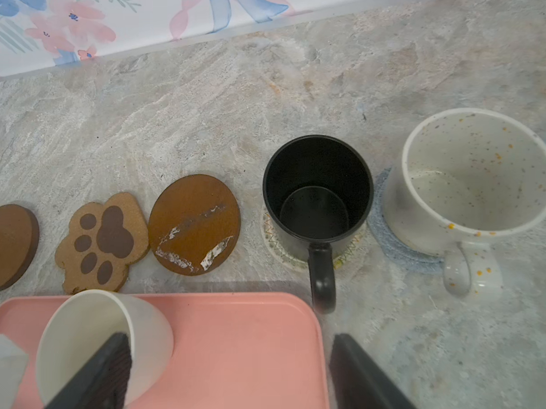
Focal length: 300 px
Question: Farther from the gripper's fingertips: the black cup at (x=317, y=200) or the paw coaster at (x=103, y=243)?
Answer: paw coaster

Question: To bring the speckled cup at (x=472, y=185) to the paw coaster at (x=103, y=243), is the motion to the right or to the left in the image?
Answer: left

